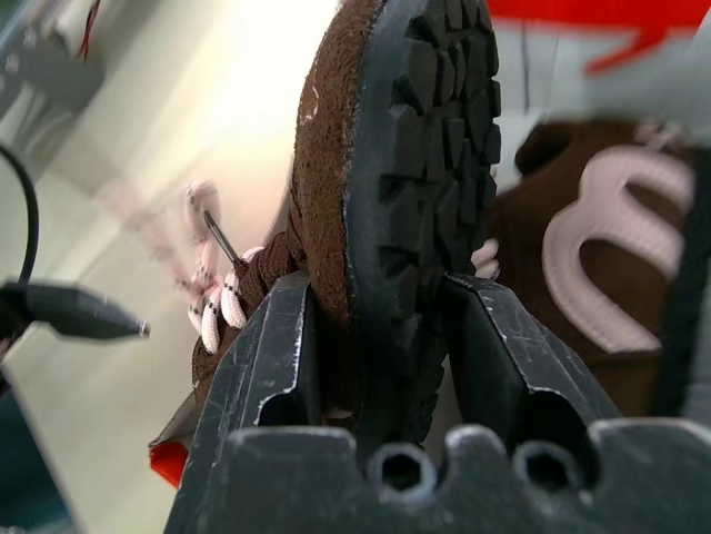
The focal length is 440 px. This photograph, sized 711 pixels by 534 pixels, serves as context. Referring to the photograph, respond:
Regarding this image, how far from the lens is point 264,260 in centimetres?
11.4

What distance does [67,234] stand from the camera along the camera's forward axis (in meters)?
0.33

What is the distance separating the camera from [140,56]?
1.160 feet

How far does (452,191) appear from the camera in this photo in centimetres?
9.6

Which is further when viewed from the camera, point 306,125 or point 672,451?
point 306,125

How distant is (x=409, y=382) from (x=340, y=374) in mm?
14

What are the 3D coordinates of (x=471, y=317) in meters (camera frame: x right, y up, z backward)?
(0.022, -0.010, -0.081)

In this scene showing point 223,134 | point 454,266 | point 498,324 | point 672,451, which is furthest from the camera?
point 223,134

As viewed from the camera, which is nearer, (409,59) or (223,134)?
(409,59)

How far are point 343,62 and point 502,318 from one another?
0.05 metres

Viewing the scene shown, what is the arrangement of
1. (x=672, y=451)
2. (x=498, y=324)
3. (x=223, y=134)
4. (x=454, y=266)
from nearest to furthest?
(x=672, y=451), (x=498, y=324), (x=454, y=266), (x=223, y=134)

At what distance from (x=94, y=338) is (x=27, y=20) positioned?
0.830 feet

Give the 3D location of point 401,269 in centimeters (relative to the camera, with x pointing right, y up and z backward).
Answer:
(0.9, -0.1, -7.8)

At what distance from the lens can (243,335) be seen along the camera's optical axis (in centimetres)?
7.4

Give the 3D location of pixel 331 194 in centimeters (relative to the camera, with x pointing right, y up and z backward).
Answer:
(-0.4, 1.2, -7.6)

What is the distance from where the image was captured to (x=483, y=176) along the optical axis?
122 millimetres

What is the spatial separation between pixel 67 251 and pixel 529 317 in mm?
343

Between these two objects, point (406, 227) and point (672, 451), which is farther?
point (406, 227)

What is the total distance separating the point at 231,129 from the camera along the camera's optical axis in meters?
0.29

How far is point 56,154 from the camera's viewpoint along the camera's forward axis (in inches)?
14.27

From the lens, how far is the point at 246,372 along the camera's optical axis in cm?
6.5

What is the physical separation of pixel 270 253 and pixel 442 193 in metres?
0.05

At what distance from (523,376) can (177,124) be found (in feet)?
1.03
